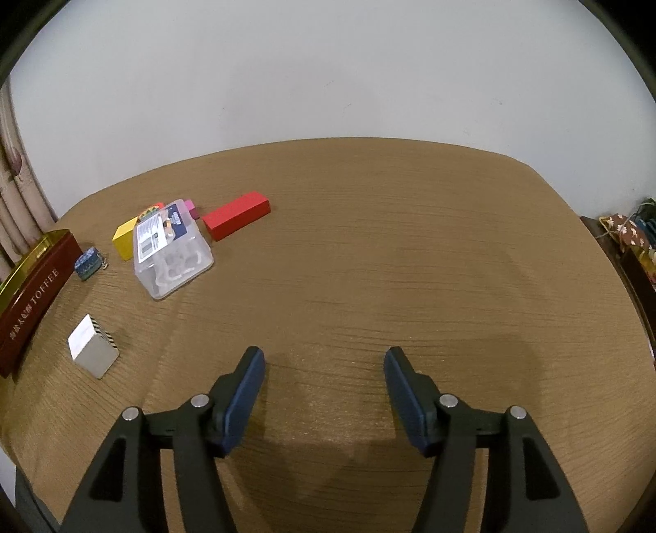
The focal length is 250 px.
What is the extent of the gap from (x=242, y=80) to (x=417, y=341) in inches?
19.27

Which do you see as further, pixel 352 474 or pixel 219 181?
pixel 219 181

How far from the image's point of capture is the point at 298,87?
0.34 meters

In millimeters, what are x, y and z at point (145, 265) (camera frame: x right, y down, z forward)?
(-138, -11, 158)

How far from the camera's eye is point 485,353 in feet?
0.40

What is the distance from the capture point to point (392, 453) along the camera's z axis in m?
0.10

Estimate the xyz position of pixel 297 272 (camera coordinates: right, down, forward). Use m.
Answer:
(-0.019, -0.005, 0.177)

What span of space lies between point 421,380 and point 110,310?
0.832 feet

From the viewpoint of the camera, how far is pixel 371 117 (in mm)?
372

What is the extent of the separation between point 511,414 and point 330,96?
46.9 cm

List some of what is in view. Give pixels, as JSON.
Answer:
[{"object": "small blue pouch", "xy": [87, 262]}, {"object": "open gold-lined toffee tin", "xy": [35, 283]}, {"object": "white cube", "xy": [92, 346]}, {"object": "clear plastic box", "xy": [174, 254]}]

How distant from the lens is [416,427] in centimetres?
7.0

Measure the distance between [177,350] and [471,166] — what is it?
1.355 ft

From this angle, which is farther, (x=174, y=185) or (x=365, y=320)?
(x=174, y=185)

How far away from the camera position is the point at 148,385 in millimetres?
124

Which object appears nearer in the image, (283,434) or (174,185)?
(283,434)

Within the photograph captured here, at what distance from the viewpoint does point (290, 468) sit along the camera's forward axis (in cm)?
9.4

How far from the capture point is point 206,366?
0.436 ft
